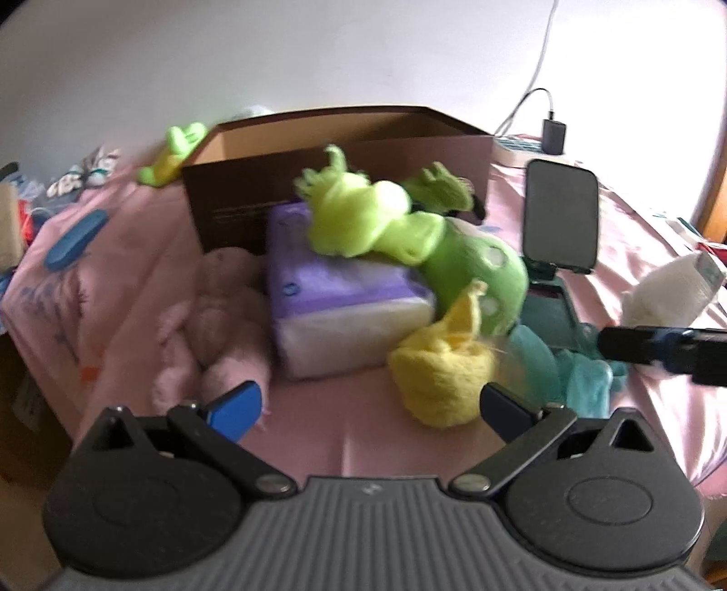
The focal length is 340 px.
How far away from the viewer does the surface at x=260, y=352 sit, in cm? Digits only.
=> 19.8
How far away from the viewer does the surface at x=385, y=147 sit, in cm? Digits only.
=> 28.0
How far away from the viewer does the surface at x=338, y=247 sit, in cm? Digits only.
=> 20.8
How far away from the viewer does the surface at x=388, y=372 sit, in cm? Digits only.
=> 22.3
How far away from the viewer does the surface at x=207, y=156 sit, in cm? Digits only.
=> 34.0
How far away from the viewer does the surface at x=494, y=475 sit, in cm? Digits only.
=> 6.3
